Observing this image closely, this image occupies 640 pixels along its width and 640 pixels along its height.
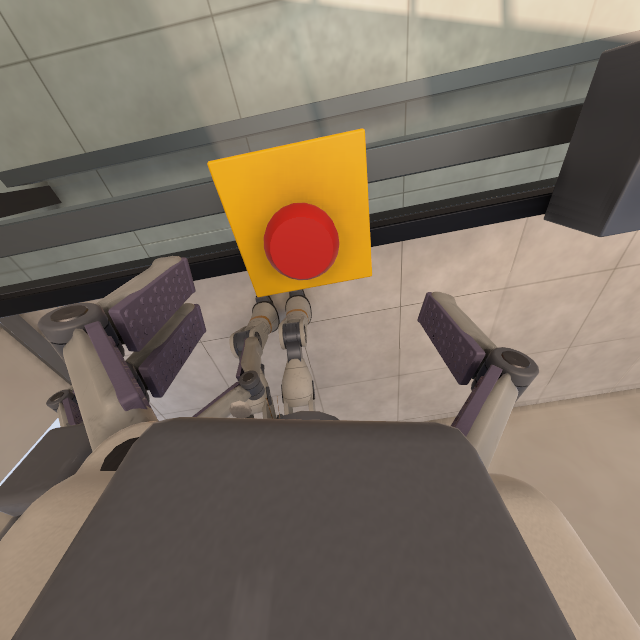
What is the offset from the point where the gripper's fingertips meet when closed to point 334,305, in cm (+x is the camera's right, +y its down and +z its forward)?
(8.0, -6.5, 113.7)

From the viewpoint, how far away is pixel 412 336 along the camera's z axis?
1429 millimetres

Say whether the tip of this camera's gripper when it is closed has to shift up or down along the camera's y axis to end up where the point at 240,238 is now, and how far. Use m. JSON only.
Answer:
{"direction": "up", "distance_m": 0.056}

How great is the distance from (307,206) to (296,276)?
44 millimetres

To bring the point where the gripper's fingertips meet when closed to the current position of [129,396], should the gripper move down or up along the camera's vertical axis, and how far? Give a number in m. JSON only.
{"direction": "down", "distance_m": 0.026}

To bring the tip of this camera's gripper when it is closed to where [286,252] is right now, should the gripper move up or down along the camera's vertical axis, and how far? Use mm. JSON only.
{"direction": "up", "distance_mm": 33}

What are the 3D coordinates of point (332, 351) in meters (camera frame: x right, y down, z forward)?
(0.074, 0.187, 1.458)

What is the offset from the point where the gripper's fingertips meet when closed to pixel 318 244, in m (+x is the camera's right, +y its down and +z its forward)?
(0.004, -0.038, 0.022)

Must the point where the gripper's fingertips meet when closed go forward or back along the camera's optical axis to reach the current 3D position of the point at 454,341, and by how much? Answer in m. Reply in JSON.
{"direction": "back", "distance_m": 0.028}

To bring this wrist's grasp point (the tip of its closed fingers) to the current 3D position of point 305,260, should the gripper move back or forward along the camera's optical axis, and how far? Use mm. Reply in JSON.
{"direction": "forward", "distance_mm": 27}

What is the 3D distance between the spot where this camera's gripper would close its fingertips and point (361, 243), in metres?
0.101

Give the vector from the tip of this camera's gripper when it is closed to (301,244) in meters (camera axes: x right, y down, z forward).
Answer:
(-0.007, -0.037, 0.021)

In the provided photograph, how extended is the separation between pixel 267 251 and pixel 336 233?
0.046m

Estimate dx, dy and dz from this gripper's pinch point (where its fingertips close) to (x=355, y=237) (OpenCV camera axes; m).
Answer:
(0.034, -0.059, 0.071)

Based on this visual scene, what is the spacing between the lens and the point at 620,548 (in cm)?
126.2

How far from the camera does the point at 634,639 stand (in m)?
0.027

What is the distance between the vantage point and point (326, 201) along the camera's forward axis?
18.6 cm

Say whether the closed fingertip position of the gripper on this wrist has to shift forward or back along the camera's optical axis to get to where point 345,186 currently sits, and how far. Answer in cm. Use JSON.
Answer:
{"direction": "forward", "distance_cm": 4.9}

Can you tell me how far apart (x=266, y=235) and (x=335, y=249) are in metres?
0.045

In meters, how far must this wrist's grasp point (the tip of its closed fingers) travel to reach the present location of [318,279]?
0.095
